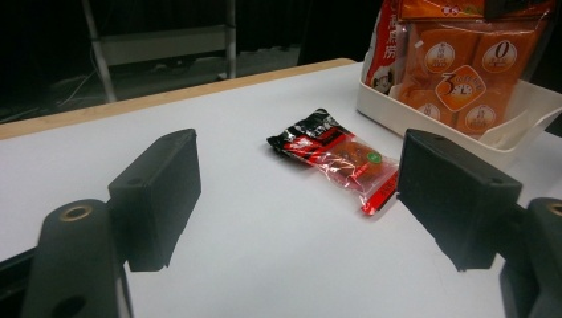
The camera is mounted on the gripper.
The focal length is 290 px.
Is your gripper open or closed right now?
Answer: My gripper is open, with a wide gap between its fingers.
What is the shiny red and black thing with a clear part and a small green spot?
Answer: A small plastic snack packet.
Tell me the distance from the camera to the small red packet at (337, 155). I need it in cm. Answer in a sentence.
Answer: The small red packet at (337, 155) sits about 33.8 centimetres away.
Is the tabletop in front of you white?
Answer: Yes, it's white.
